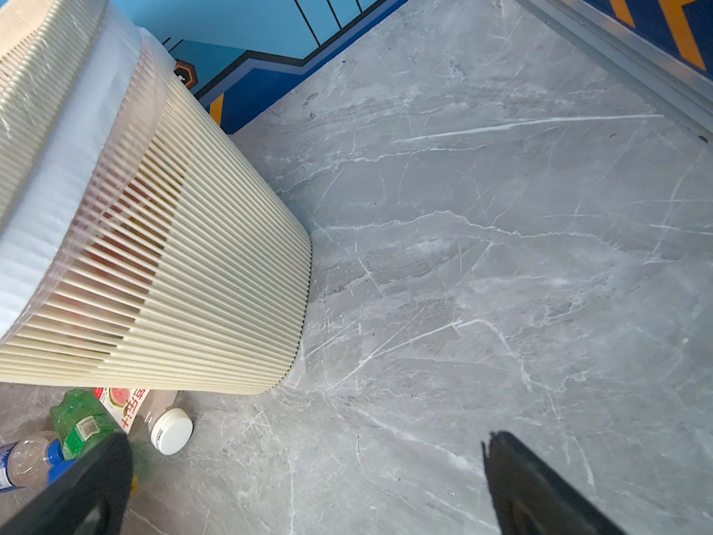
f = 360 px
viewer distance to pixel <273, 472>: 34.7 centimeters.
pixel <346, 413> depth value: 34.2 centimeters.
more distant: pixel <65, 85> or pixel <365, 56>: Pixel <365, 56>.
